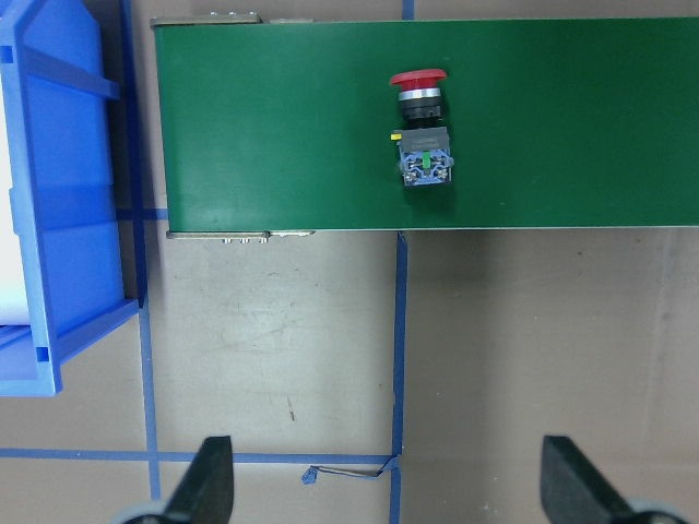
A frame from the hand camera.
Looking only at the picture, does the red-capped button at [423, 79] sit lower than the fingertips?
no
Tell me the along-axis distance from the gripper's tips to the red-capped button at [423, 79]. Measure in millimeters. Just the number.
225
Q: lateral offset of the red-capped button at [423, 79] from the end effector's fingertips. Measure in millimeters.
37 to the right
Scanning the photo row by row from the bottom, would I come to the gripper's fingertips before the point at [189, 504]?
no
